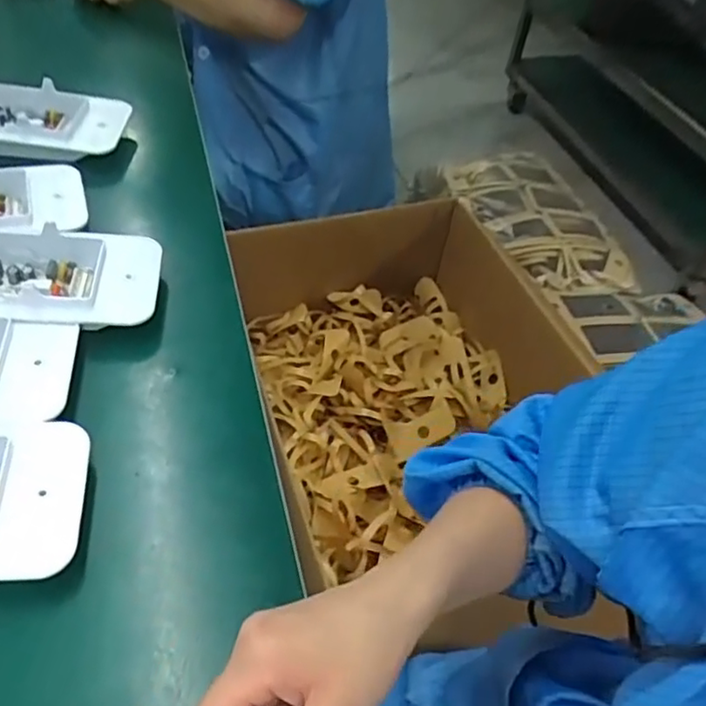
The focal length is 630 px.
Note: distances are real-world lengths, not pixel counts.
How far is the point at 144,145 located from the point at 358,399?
58.8 cm

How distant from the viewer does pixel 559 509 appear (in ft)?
1.111

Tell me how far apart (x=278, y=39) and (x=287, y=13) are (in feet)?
0.259

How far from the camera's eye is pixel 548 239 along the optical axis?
56.74 inches

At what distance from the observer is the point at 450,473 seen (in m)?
0.391

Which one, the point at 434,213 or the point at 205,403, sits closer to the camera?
the point at 205,403

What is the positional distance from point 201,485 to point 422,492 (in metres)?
0.143

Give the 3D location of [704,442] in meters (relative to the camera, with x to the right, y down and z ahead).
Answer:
(0.128, 0.034, 0.246)

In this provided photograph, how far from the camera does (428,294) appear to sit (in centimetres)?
118.0

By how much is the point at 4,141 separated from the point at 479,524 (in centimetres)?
57.0

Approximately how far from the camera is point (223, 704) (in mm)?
253

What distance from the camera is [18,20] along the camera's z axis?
3.077ft

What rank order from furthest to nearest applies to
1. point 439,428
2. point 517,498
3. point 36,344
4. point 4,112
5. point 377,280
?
point 377,280
point 439,428
point 4,112
point 36,344
point 517,498

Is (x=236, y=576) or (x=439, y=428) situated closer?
(x=236, y=576)

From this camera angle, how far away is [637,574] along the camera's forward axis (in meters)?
0.275

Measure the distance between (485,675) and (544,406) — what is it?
0.227m

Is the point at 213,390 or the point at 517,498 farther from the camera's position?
the point at 213,390

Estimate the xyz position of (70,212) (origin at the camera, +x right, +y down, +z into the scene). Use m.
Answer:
(-0.254, -0.125, 0.544)

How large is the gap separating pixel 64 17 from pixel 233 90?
0.267 meters

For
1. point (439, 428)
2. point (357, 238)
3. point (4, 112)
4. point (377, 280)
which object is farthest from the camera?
point (377, 280)

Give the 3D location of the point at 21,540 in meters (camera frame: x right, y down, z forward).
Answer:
(-0.184, 0.105, 0.325)

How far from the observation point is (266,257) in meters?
1.048

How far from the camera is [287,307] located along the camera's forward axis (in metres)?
1.154
